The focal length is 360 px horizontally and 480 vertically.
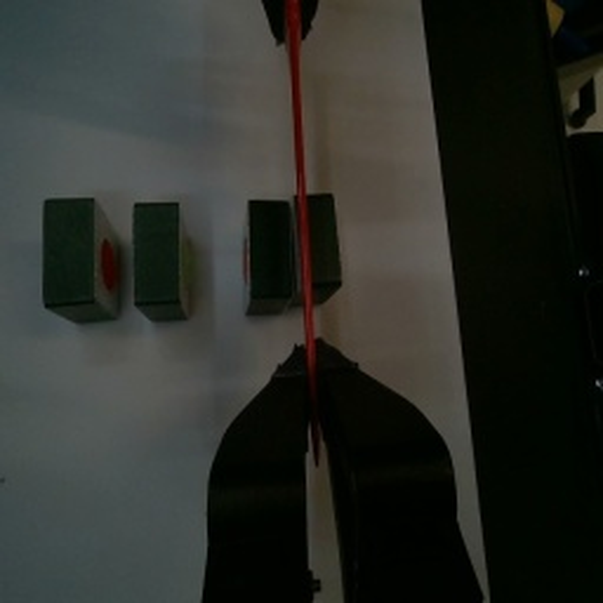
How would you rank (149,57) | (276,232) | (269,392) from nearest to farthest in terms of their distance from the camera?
(269,392) → (276,232) → (149,57)

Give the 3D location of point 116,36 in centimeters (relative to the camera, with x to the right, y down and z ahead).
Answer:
(-10.6, -11.3, 20.4)

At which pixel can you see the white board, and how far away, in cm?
(142,448), 16.9 cm

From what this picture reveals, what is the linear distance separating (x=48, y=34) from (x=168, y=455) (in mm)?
185

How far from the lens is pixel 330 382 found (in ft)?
0.34

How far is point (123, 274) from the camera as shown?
180mm

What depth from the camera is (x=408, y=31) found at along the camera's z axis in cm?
23.5

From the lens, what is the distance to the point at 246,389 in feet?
0.59

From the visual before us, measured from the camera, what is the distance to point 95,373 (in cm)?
17.2

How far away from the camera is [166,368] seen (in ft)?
0.58

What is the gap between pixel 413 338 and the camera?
0.20m

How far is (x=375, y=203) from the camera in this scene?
209 mm

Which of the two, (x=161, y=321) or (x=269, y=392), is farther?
(x=161, y=321)

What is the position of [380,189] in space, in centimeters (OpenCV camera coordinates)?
(4.5, -4.9, 21.1)

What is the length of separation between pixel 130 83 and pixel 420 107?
17.1cm

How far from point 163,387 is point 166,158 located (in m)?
0.09

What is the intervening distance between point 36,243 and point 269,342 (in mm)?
121

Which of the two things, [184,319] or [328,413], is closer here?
[328,413]
